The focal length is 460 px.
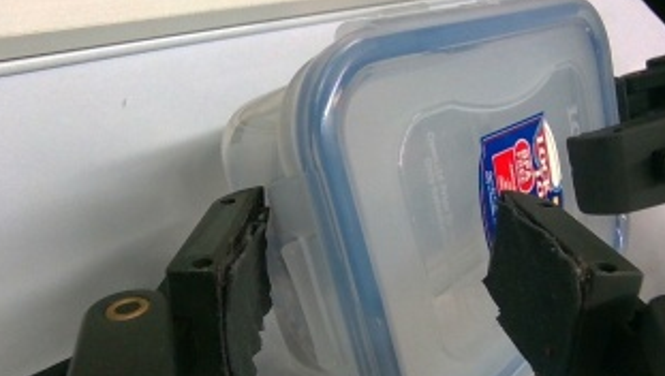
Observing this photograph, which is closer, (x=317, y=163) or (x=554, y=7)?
(x=317, y=163)

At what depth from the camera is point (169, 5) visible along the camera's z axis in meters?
0.166

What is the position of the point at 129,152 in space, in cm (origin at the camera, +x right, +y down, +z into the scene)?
(-6.3, -1.1, 14.6)

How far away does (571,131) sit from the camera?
5.07 inches

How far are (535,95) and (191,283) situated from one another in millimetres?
92

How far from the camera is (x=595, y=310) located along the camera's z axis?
65 millimetres

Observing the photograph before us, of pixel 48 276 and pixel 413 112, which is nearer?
pixel 413 112

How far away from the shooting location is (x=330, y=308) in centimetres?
8.0

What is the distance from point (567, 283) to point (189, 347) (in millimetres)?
58

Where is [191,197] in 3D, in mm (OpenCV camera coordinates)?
(-44, 3, 146)

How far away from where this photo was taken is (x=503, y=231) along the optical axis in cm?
8.7

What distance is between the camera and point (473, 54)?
9.8cm

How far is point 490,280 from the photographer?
3.59 inches

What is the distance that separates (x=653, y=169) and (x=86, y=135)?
155mm

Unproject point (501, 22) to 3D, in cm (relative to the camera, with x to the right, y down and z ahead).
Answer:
(3.8, -3.7, 10.5)

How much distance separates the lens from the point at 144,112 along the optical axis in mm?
155

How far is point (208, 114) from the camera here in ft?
0.543

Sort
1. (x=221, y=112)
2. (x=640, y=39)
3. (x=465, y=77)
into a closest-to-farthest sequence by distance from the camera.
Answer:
1. (x=465, y=77)
2. (x=221, y=112)
3. (x=640, y=39)

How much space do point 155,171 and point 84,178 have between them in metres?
0.020

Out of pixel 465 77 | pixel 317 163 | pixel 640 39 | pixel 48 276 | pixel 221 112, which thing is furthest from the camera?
pixel 640 39

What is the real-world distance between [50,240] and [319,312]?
0.084 m

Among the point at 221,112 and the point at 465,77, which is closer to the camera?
the point at 465,77

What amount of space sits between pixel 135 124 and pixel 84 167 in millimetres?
22
